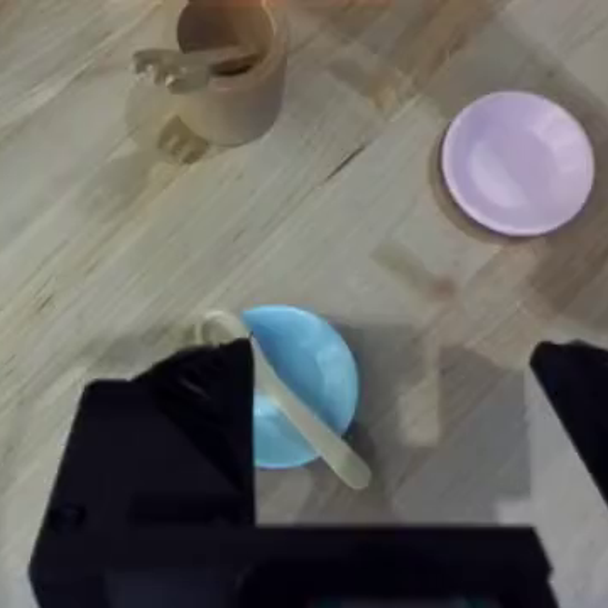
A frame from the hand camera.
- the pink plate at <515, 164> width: 8.0 cm.
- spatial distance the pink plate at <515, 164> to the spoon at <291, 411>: 17.9 cm.
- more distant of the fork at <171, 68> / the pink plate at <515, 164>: The pink plate.
